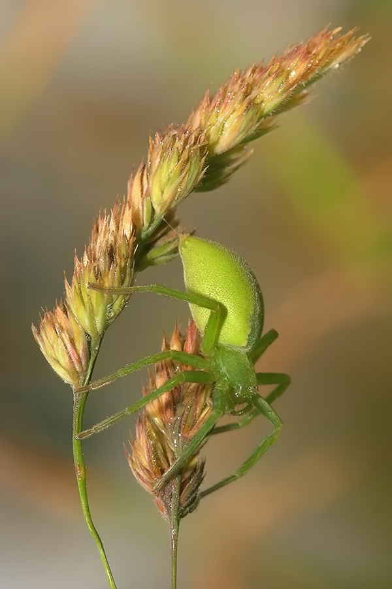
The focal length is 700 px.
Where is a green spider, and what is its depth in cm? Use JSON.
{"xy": [221, 349], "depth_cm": 5.3}
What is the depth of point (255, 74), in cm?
5.2
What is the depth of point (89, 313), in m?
0.046
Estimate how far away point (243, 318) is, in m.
0.051
